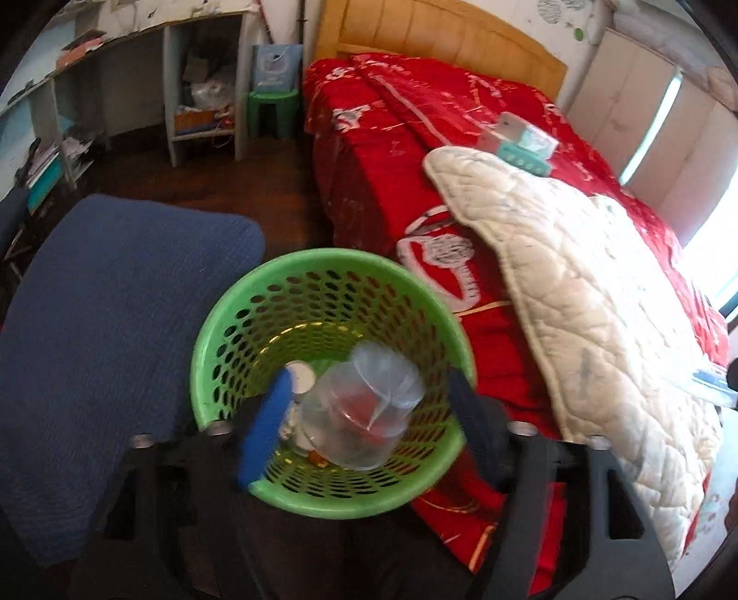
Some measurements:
Operator: Depth reading at the surface at (218, 152)?
Robot: 117.7 cm
Operator: So how far away from us is the surface at (327, 72) in this picture?
Robot: 93.0 cm
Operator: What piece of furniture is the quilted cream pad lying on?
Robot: The bed
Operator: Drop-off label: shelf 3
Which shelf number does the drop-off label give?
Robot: Shelf 3
Operator: Please identify which of the surface at (335, 121) and the red cover at (392, 152) is nearest the camera.
Robot: the red cover at (392, 152)
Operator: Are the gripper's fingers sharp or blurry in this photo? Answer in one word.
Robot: Blurry
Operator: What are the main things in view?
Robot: A basket with items inside, a bed with a cover and a quilted pad, a blue padded seat, a stool, shelves and a gripper.
